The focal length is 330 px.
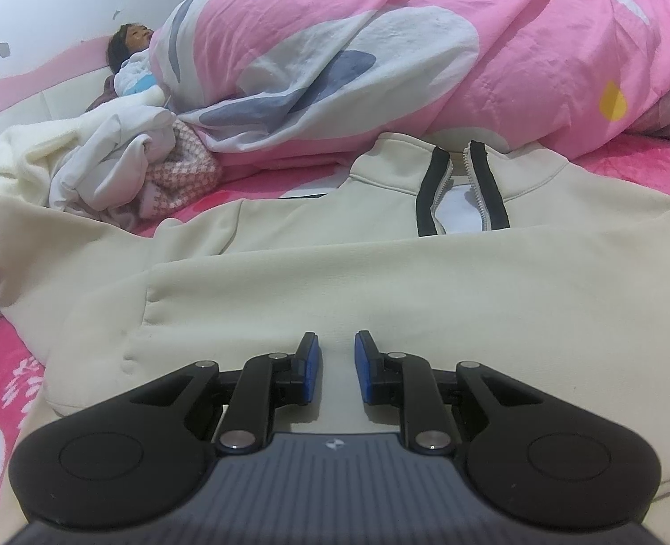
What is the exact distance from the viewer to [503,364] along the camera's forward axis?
115 millimetres

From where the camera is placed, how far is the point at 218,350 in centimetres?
14.6

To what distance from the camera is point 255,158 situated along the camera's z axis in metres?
0.365

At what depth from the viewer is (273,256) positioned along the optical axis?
17.6 centimetres

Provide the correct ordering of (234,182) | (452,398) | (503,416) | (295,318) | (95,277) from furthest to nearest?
(234,182) → (95,277) → (295,318) → (452,398) → (503,416)

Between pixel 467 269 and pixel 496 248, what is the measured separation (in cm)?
2.3

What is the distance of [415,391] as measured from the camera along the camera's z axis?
0.078m

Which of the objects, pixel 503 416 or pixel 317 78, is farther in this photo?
pixel 317 78

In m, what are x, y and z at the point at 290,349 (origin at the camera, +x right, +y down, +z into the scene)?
(-0.020, 0.034, 0.143)

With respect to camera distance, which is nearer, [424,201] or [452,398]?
[452,398]

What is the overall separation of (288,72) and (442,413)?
32.7cm

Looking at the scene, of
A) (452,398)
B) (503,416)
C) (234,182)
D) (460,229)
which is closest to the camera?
(503,416)

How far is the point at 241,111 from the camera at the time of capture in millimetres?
327

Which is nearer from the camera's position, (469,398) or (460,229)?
(469,398)

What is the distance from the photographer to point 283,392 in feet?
0.294

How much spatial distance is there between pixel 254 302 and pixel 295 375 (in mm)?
80

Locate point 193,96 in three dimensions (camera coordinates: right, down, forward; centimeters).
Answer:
(-20.4, -25.2, 39.8)

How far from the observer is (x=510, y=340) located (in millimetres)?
121

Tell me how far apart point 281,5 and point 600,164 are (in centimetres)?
38.4

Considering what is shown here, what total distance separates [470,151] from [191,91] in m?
0.384

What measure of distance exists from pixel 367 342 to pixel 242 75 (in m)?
0.322

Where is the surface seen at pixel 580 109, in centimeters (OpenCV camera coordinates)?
(24.4, -16.0, 23.2)

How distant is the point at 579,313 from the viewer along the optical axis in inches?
5.23
